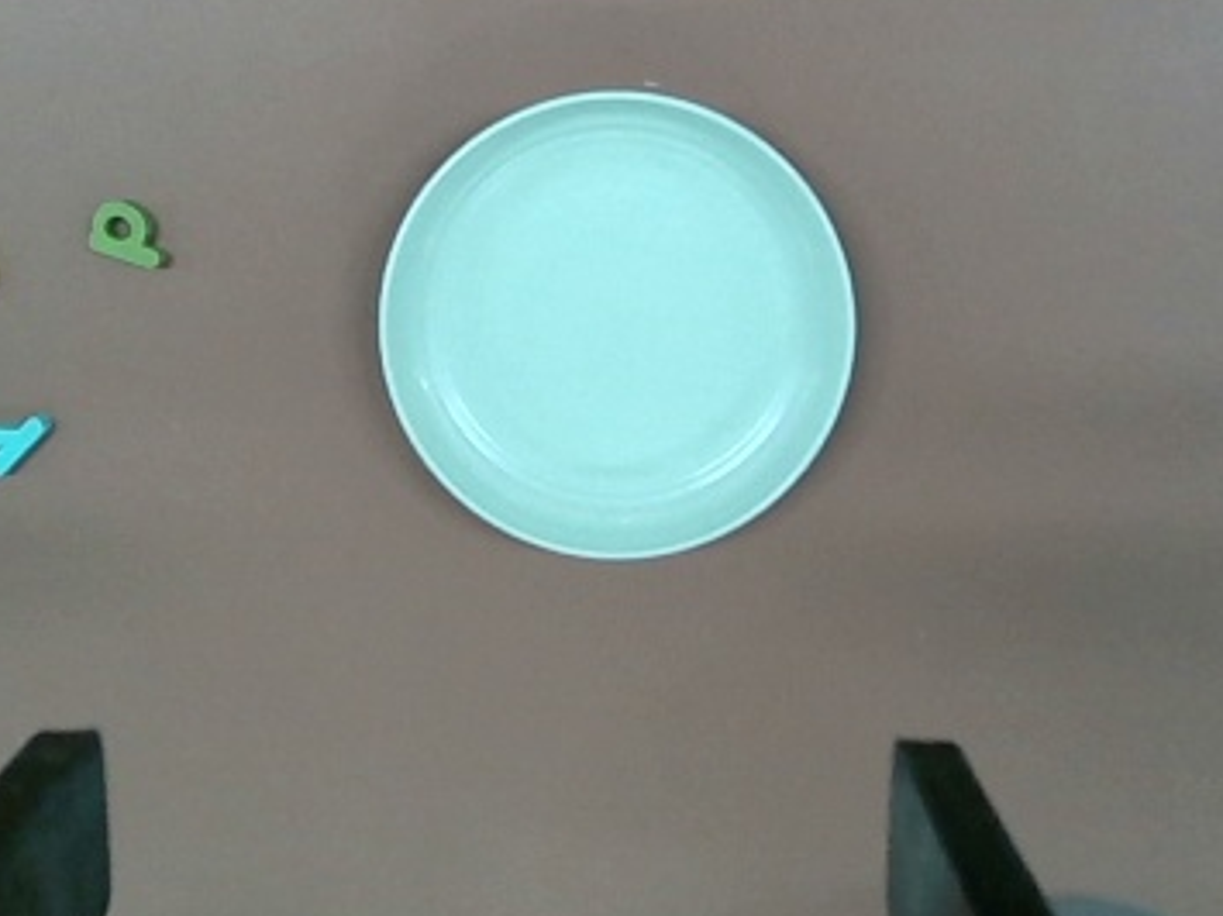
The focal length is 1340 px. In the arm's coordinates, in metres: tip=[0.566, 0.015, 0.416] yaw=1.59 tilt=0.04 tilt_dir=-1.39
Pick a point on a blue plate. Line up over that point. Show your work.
Blue plate: pixel (614, 280)
Going straight down, the gripper lands at: (598, 305)
Offset right in the image ≈ 0.007 m
Offset up in the image ≈ 0.011 m
Image right, in the arm's axes = (cos(yaw), sin(yaw)) = (cos(1.59), sin(1.59)) = (-0.019, 1.000)
Image up, in the arm's axes = (-sin(yaw), cos(yaw)) = (-1.000, -0.019)
Move = offset right × image right + offset up × image up = 0.007 × (-0.019, 1.000) + 0.011 × (-1.000, -0.019) = (-0.011, 0.007) m
New position = tip + move = (0.566, 0.015) + (-0.011, 0.007) = (0.555, 0.022) m
Distance to move = √((-0.011)² + 0.007²) = 0.013 m
Lined up to begin with (within 0.02 m)? 0.013 < 0.02, so yes
